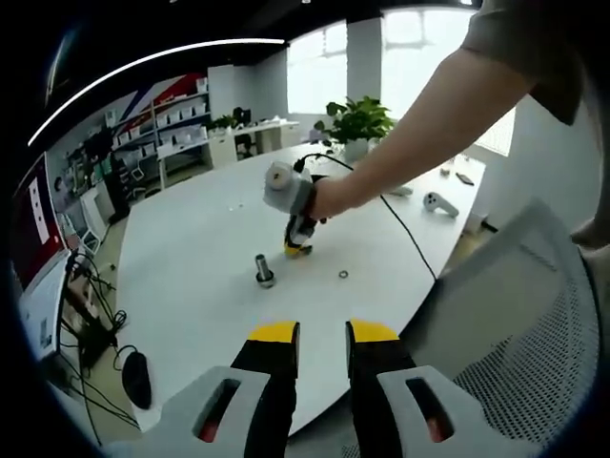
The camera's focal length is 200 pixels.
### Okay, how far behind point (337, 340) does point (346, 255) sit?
15.5 cm.

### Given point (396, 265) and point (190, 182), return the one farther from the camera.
Point (190, 182).

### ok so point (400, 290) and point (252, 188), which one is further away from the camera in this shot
Point (252, 188).

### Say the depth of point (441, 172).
92.0 cm.

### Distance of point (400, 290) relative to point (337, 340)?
15.4 cm.

